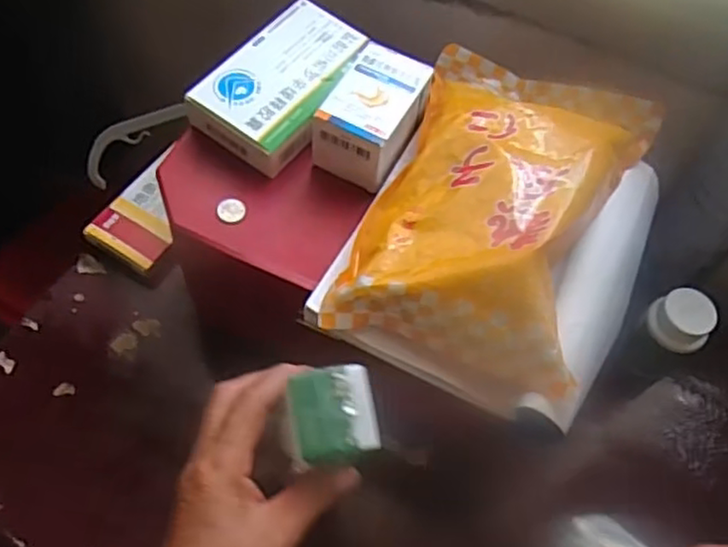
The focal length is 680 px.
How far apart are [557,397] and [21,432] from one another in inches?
15.28

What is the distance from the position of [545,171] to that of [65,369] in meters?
0.390

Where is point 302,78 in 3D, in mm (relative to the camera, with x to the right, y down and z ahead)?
(-43, -137, 477)

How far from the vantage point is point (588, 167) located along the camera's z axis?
42.4 cm

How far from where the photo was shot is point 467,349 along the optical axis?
1.256 ft

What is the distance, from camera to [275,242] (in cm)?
45.4

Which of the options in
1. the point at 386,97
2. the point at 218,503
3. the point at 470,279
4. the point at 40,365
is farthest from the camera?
the point at 40,365

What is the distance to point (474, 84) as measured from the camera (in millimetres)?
500

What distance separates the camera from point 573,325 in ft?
1.327

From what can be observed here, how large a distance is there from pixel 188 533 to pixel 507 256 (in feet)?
0.717

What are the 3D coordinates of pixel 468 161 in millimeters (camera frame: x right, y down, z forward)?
(67, -72, 432)

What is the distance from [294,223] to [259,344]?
22.2 centimetres

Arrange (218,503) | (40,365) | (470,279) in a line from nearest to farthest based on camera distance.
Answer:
(218,503), (470,279), (40,365)

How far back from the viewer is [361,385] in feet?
1.190

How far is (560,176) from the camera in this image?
412mm

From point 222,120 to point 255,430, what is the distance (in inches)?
8.36

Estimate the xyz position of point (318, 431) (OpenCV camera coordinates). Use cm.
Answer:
(-2.3, 8.1, 34.9)

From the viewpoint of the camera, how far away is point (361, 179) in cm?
46.2

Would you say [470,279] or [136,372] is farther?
[136,372]

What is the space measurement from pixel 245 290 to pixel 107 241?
0.447 ft

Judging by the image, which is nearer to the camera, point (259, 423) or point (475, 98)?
point (259, 423)

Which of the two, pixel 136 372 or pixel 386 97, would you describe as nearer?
pixel 386 97

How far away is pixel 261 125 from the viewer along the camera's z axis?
0.455m
